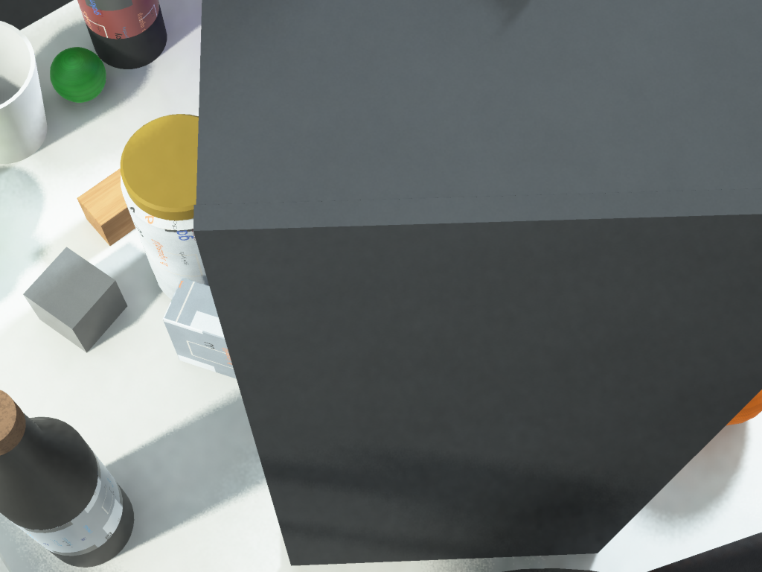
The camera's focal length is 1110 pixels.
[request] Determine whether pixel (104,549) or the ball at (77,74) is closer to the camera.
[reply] pixel (104,549)
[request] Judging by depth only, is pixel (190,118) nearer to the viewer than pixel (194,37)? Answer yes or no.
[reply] yes
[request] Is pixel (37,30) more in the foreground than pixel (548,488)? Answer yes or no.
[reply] no
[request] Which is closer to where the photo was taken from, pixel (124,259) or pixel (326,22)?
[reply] pixel (326,22)
